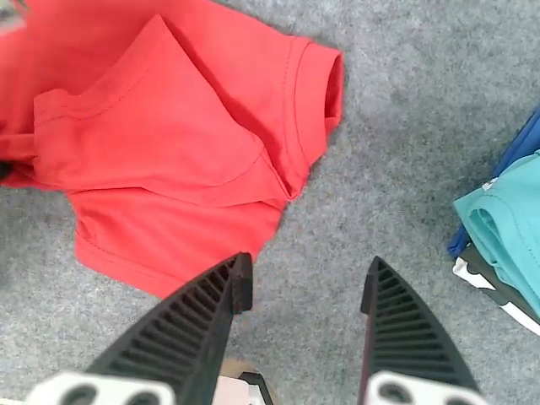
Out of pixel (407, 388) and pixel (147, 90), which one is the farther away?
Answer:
pixel (147, 90)
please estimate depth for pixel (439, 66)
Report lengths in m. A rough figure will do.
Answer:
0.25
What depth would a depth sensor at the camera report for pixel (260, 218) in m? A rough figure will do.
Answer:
0.25
